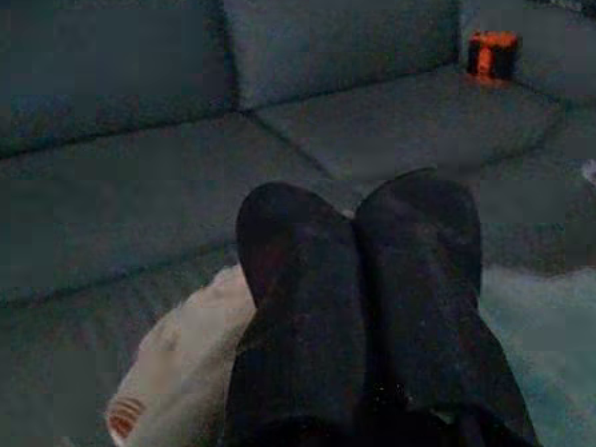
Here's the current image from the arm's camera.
Taking depth into account, what's the distance between point column 275, row 86 and the cloth located at column 176, row 390? Point column 275, row 86 and the cloth located at column 176, row 390 are 0.905 m apart.
Camera-wise, the cloth located at column 176, row 390 or point column 275, row 86, which is closer? Checking the cloth located at column 176, row 390 against point column 275, row 86, the one with less depth is the cloth located at column 176, row 390.
Kindly provide the distance between point column 570, row 163 and point column 540, row 22. As the crow flies, point column 570, row 163 to point column 540, row 22 is 0.362 m.
Along the viewing direction, how far away is point column 523, row 15? Judging by eye, point column 523, row 15 is 1.062 m from the camera.
please estimate depth for point column 540, row 22 The z-distance from the camera to point column 540, row 22 is 1.034 m.
